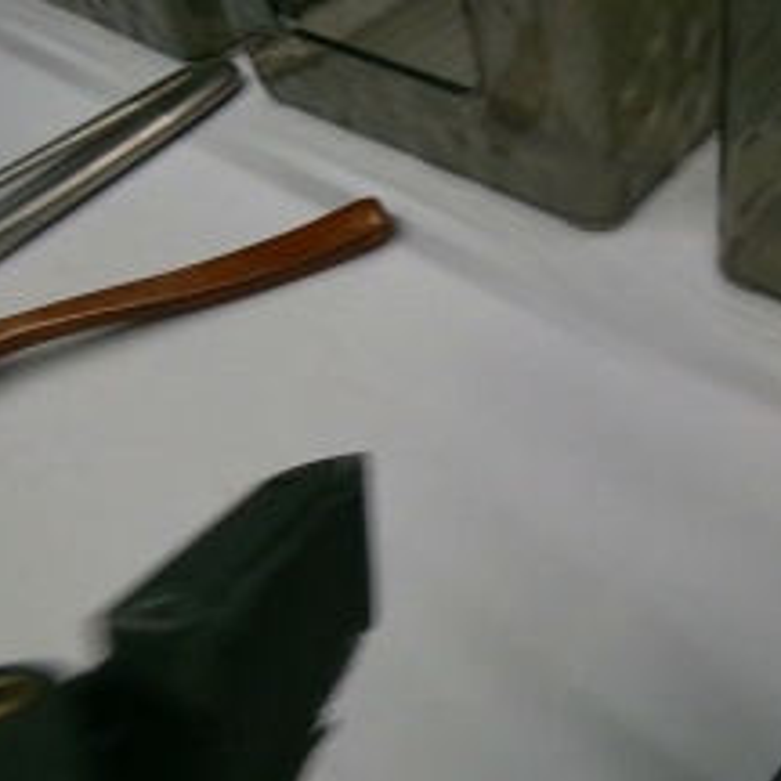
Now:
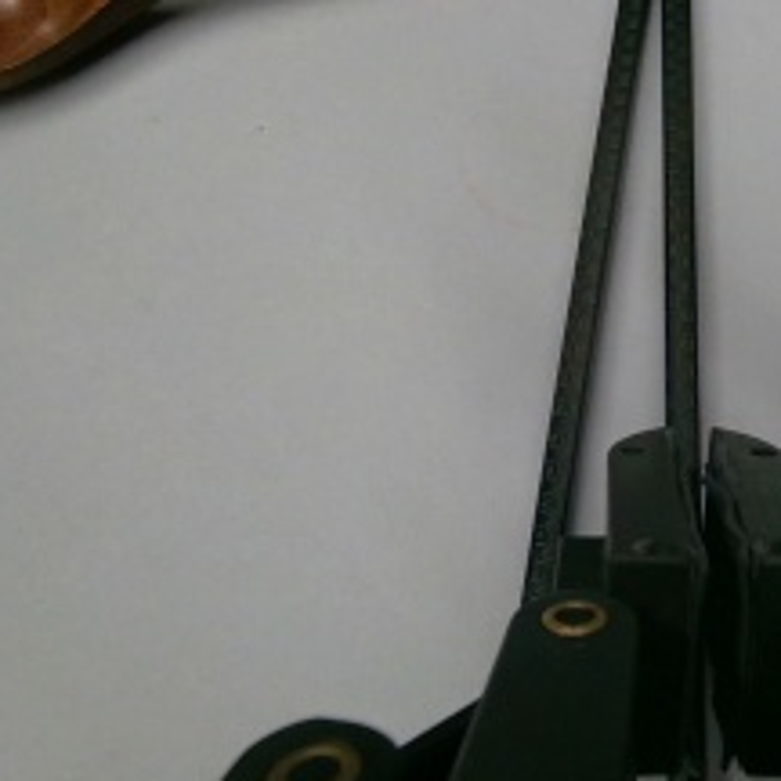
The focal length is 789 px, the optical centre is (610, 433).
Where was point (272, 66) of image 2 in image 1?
[66, 413]
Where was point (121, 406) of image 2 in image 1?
out of view
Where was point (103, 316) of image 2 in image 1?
out of view
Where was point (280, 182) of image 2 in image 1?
[68, 513]
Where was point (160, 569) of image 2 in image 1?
out of view
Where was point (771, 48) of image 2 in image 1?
[466, 340]
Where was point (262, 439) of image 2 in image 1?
hidden
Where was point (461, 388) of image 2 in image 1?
hidden
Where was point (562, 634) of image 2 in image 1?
on the gripper
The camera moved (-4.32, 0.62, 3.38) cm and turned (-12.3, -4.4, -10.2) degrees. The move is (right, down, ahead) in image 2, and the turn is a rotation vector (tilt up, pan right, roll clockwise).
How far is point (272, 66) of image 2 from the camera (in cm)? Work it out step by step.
Match in image 1: (66, 413)
Lens distortion: small
Without the rotation = (66, 413) rotated by (12.3, 4.4, 10.2) degrees = (158, 154)
Parallax in x = 158 - 272 = -114 px
Pixels from centre = 158 - 610 = -452 px
Depth = (focal length * move right - pixels from centre * move ahead) / parallax = (789 * (-4.32) - (-452) * 3.38) / (-114) = (-3408.48 - (-1527.76)) / (-114) = -1880.72 / (-114) = 16.5 cm
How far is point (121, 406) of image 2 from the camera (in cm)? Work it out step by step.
Match in image 1: out of view, so can't triangulate
Depth ≈ 12.8 cm
